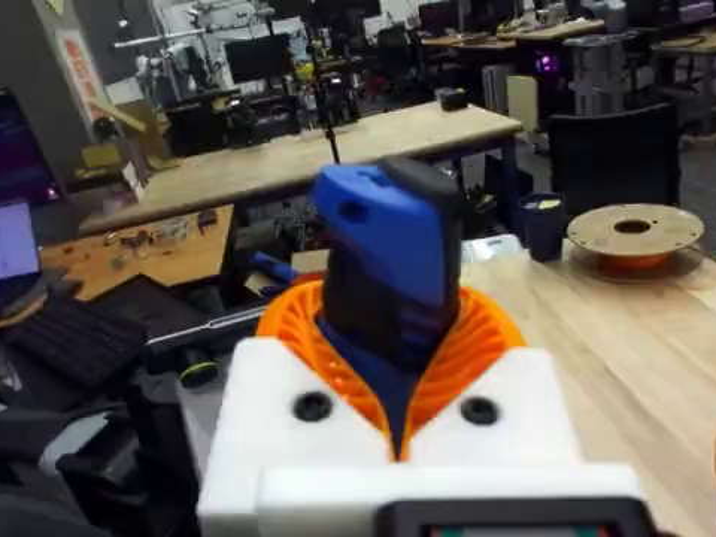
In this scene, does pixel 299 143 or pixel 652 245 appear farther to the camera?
pixel 299 143

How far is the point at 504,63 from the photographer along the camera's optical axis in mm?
4292

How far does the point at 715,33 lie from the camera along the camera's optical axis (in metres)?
3.643

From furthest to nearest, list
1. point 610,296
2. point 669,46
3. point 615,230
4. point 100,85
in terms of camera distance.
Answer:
point 100,85
point 669,46
point 615,230
point 610,296

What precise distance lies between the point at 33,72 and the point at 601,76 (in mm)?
3506

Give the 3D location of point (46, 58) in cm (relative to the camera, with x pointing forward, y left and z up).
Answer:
(330.6, 184.1, 124.7)

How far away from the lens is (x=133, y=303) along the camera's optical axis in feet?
3.738

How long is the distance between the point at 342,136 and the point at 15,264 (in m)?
1.614

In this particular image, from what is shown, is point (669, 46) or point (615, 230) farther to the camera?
point (669, 46)

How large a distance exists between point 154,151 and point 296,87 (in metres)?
1.241

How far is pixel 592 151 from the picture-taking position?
1826 mm

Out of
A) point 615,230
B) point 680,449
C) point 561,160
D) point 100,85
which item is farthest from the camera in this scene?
point 100,85

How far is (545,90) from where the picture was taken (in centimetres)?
395.3

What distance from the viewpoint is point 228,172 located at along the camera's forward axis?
2.710m

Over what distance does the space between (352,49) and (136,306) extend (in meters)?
4.293

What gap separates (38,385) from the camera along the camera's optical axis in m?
0.917

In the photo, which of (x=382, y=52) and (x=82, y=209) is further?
(x=382, y=52)

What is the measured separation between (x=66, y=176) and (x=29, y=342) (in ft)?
7.729

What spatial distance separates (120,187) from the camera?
271.5 centimetres

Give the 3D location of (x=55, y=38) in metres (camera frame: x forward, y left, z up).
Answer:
(3.369, 1.825, 1.399)

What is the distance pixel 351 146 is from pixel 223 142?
3.751ft

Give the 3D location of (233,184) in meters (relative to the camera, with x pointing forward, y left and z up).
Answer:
(2.477, 0.557, 0.380)

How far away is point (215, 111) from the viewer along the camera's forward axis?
3.334 meters
